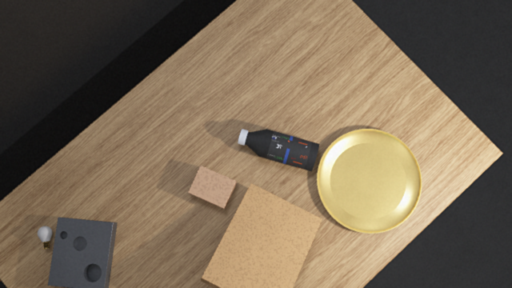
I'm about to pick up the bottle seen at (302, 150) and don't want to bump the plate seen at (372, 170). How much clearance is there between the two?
1.2 centimetres.

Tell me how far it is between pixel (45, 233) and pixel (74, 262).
8.2 centimetres.

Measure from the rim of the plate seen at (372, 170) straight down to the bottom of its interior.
1.3 centimetres.

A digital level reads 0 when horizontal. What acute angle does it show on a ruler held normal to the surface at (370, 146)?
89°.

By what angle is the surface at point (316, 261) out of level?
0°.

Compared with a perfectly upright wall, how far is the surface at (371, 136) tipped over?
67°.

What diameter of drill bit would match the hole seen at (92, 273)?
3.4 centimetres.

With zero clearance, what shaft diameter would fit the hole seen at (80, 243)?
2.7 centimetres.

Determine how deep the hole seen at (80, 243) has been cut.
0.9 centimetres.

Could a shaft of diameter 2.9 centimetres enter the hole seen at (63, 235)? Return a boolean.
False

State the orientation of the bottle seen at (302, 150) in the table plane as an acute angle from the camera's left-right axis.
16°.

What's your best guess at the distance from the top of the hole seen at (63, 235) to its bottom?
1.2 centimetres.

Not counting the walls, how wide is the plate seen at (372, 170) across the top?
20.2 centimetres.

